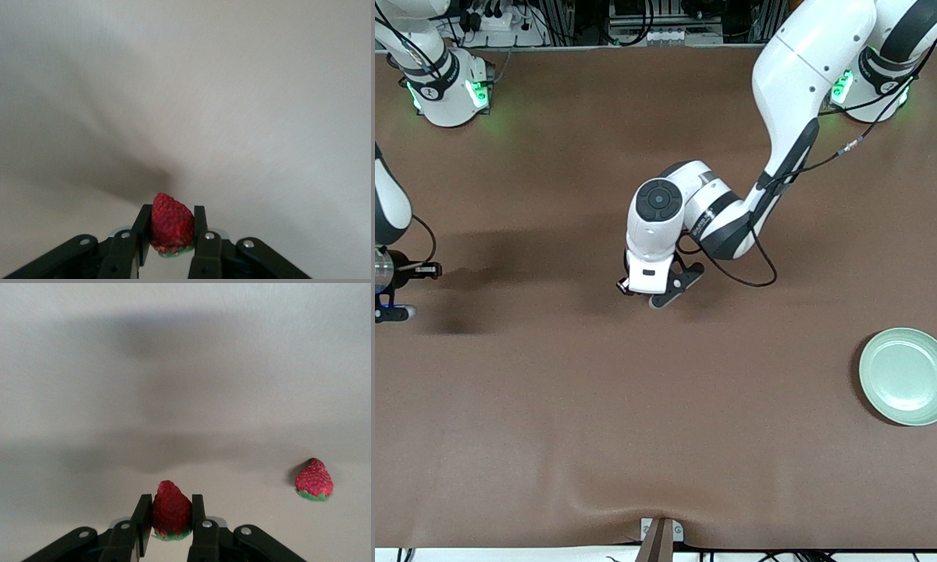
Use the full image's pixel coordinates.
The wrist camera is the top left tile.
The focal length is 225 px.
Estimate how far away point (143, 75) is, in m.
0.17
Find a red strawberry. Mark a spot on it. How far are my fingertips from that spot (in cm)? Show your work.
Where the fingertips would meet: at (173, 227), depth ≈ 16.4 cm
Red strawberry: at (172, 228), depth ≈ 12.9 cm
Forward = object depth − fingertip depth = 12.9 − 16.4 = -3.5 cm
Right of the fingertips ≈ 0.2 cm
Down from the fingertips ≈ -1.3 cm
Total distance = √(forward² + right² + down²) = √((-3.5)² + 0.2² + (-1.3)²) = 3.7 cm
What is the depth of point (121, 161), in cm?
17.6
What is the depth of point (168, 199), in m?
0.14
